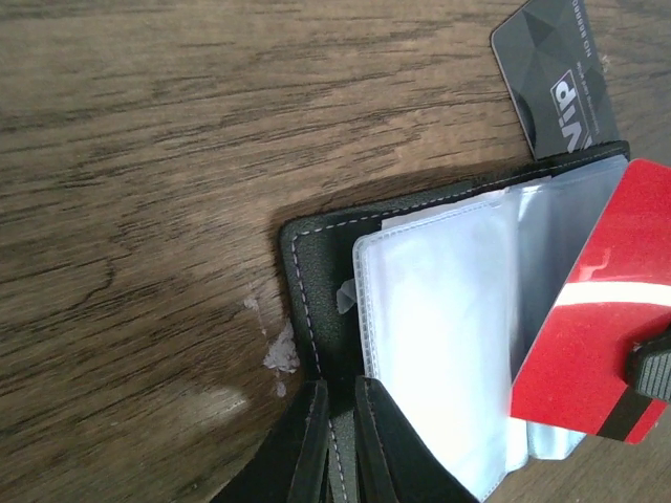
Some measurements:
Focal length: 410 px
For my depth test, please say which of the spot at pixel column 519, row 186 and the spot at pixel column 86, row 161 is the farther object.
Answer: the spot at pixel column 519, row 186
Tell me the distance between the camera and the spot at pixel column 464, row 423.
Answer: 11.7 cm
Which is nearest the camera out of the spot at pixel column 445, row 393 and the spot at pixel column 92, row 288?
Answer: the spot at pixel column 92, row 288
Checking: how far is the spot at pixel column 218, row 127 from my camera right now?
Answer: 8.2 cm
